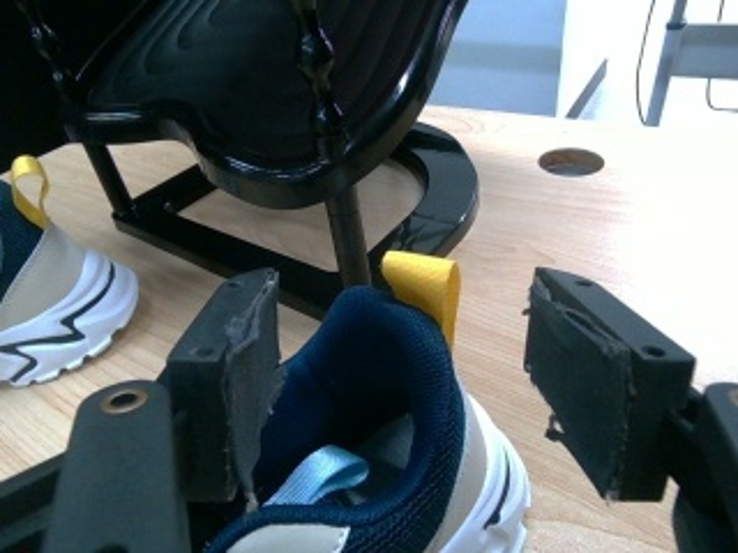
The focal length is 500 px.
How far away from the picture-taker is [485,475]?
166 millimetres

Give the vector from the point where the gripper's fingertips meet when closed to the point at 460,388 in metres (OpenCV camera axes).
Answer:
(0.020, 0.027, 0.037)

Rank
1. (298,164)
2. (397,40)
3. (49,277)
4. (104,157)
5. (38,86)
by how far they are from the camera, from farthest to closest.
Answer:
1. (38,86)
2. (104,157)
3. (49,277)
4. (397,40)
5. (298,164)

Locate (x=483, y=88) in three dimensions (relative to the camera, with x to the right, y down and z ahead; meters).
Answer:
(0.394, -0.651, 1.738)

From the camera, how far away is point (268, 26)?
30.5 centimetres

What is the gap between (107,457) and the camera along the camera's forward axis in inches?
2.23

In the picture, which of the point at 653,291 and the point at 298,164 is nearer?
the point at 298,164

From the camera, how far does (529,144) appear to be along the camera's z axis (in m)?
0.438

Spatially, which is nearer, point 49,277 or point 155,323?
point 49,277

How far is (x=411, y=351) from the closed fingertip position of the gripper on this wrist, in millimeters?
28

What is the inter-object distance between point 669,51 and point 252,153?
1.593m

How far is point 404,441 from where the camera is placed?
0.171 m

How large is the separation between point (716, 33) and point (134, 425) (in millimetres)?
1756

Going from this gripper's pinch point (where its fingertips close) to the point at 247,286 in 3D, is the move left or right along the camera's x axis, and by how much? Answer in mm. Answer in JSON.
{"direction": "left", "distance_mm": 30}

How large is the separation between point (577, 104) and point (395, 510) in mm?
2032

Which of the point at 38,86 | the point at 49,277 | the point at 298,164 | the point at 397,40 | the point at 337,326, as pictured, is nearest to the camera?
the point at 337,326

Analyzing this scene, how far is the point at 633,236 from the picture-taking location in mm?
322

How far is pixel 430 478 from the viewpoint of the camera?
130 millimetres

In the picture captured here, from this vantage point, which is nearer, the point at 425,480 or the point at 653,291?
the point at 425,480

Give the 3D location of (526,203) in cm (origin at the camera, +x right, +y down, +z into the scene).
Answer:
(11.4, -5.3, 36.5)

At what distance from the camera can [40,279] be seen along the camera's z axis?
0.266 metres

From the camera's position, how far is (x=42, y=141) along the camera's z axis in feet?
2.000

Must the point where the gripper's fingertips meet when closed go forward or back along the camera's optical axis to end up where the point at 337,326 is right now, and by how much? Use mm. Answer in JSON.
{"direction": "forward", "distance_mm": 44}

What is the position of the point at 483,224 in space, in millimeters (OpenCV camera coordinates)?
(80, -36, 353)

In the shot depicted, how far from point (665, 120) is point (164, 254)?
1642 mm

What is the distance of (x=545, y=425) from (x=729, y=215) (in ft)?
0.696

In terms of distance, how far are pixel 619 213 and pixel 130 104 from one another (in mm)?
325
